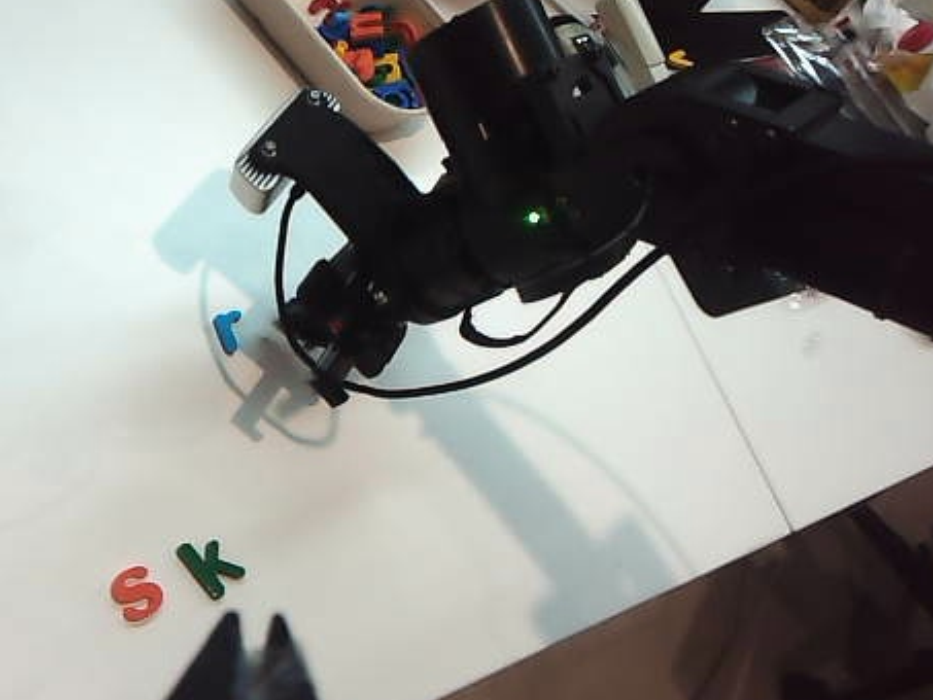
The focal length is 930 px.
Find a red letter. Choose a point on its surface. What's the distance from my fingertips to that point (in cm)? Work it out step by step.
Where the fingertips would meet: pixel (251, 649), depth ~ 9.5 cm
Red letter: pixel (141, 596), depth ~ 43.7 cm
Ahead = object depth - fingertip depth = 43.7 - 9.5 = 34.2 cm
Right of the fingertips ~ -8.5 cm
Down from the fingertips ~ 11.2 cm
Straight-line distance = sqrt(ahead**2 + right**2 + down**2) = sqrt(34.2**2 + (-8.5)**2 + 11.2**2) = 37.0 cm
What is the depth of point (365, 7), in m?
0.68
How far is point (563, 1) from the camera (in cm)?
81.7
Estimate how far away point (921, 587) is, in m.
1.50
